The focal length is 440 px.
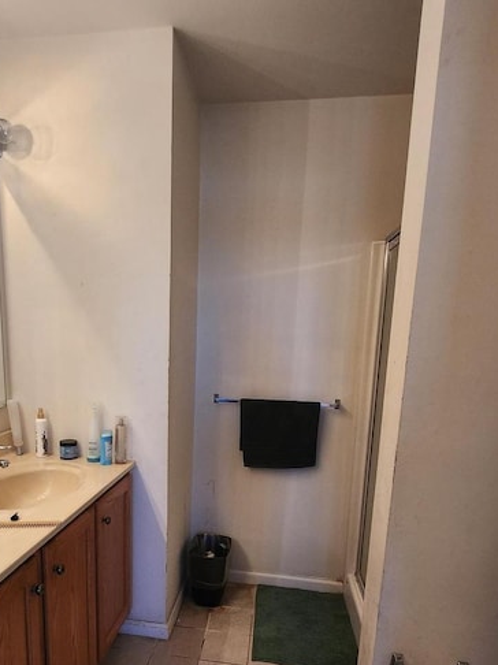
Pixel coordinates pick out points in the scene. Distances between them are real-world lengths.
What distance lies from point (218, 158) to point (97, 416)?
56.9 inches

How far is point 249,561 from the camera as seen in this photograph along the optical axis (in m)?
2.34

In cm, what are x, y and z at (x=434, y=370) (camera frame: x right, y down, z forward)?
(43, 11, 112)

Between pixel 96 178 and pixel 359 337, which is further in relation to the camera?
pixel 359 337

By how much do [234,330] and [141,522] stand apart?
1097mm

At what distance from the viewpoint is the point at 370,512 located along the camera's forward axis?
2.17 m

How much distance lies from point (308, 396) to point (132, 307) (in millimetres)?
1064

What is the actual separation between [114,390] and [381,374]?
128 cm

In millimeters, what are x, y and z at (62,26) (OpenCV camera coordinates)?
(-709, -1091, 1829)

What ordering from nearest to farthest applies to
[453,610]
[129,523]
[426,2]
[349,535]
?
[453,610] → [426,2] → [129,523] → [349,535]

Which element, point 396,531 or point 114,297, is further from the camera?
point 114,297

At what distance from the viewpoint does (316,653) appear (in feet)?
5.90

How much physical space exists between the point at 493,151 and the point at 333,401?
1.45 meters

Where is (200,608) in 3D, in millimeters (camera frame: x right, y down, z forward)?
(-247, 1431, 2039)

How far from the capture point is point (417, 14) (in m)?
1.87

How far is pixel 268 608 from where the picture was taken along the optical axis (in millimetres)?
2105

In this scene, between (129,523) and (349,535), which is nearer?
(129,523)

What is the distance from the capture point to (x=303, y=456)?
2272 mm

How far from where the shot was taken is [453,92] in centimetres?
114

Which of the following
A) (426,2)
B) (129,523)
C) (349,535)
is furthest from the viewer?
(349,535)

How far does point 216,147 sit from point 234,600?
92.3 inches

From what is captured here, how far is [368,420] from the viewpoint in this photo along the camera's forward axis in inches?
89.9

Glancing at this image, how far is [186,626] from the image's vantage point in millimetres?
1878
